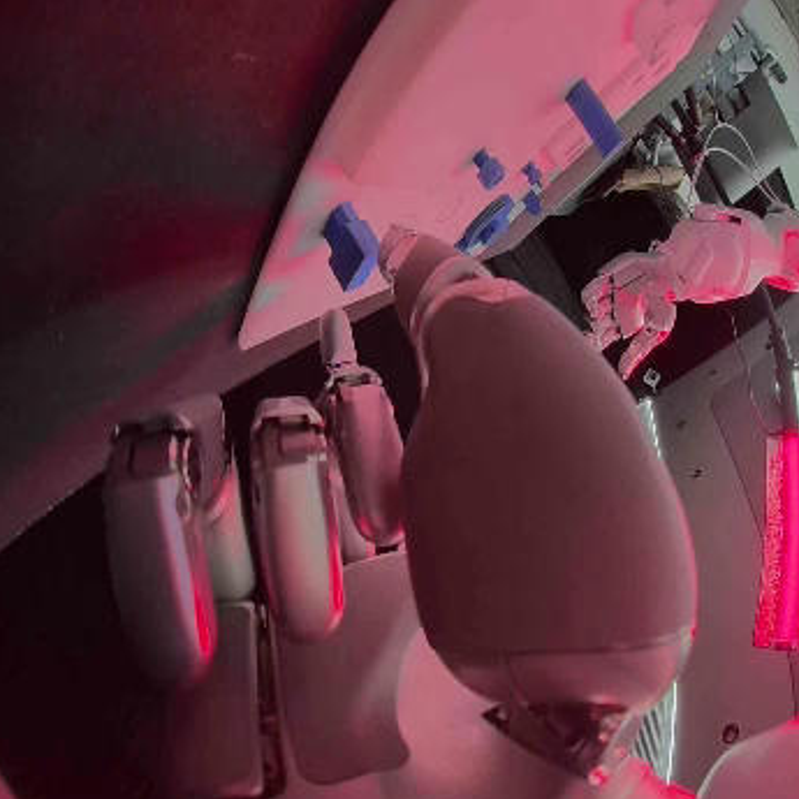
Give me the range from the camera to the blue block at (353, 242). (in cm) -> 11.6 cm
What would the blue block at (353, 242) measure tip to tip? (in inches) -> 1.0 in
